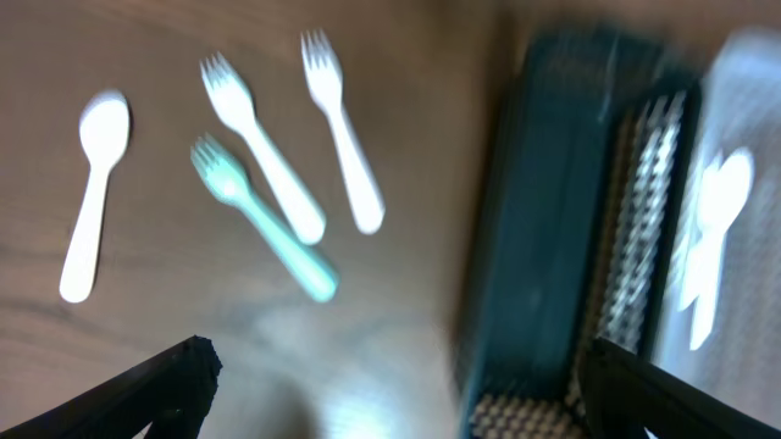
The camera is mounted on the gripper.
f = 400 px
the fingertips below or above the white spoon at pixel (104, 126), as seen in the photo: below
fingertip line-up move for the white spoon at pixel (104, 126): 22.1 centimeters left, then 0.5 centimeters up
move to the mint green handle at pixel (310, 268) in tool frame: 6.7 centimeters left, then 10.6 centimeters down, then 20.2 centimeters forward
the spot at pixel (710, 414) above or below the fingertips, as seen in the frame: below
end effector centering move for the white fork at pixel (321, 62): 5.8 centimeters left, then 4.6 centimeters up
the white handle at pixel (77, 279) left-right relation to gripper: left
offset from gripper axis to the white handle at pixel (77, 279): 24.7 centimeters left, then 10.4 centimeters down
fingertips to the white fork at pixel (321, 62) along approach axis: 26.9 centimeters
